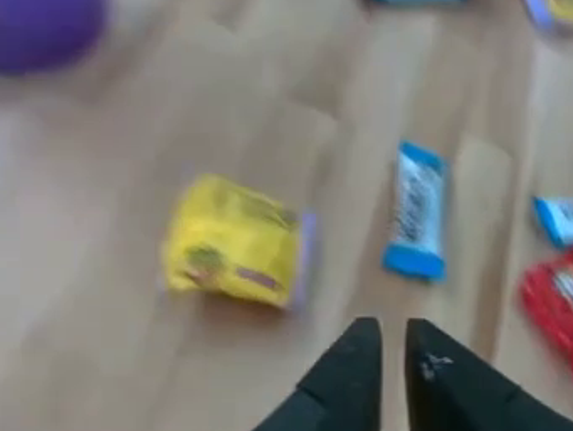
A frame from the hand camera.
Query: To place the yellow packet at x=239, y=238 at the candy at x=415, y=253, which direction across the image would it travel, left or right?
Result: Right.
Query: Does the yellow packet have a width above 4 centimeters?
Result: Yep.
